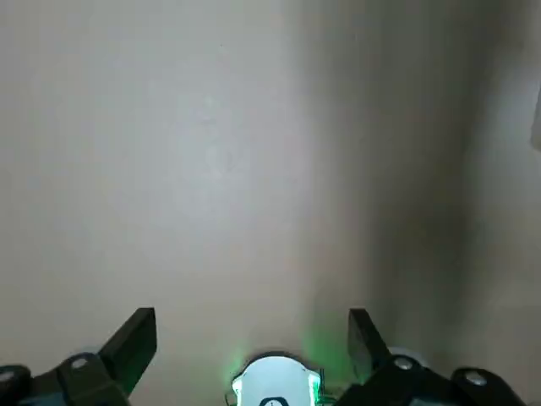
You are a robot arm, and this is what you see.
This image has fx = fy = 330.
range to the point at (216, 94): 47.7 centimeters
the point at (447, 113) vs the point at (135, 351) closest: the point at (135, 351)
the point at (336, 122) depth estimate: 49.3 centimeters
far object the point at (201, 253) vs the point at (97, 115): the point at (201, 253)
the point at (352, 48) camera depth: 45.3 centimeters
